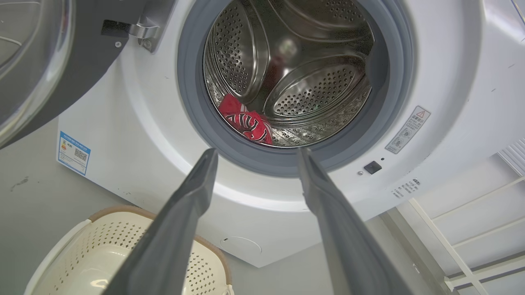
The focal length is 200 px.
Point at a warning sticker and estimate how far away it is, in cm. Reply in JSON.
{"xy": [420, 115], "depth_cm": 29.6}
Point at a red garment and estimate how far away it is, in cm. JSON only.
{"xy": [250, 123], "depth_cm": 44.7}
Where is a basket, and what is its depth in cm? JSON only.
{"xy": [81, 263], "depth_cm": 37.9}
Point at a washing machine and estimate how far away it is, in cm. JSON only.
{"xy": [380, 80], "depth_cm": 31.1}
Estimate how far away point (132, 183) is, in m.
0.447
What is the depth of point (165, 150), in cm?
38.2
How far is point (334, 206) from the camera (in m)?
0.068
